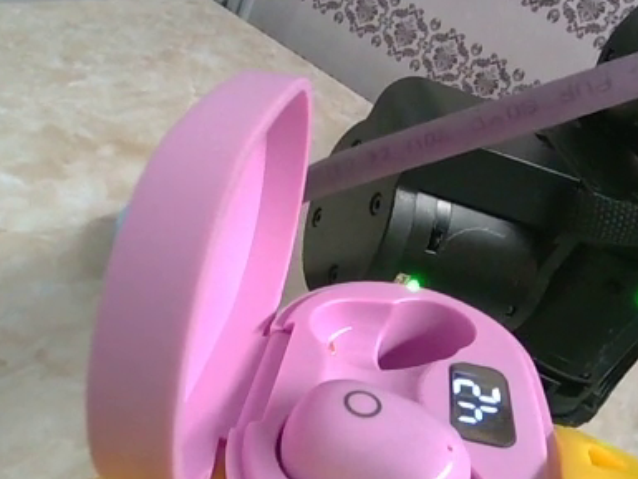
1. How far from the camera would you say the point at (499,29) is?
73.7cm.
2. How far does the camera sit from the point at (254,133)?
6.8cm.
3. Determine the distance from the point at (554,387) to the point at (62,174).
35.9cm.
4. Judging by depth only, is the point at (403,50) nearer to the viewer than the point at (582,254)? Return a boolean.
False
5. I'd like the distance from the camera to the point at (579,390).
22.2cm.
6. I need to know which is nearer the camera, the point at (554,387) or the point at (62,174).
The point at (554,387).
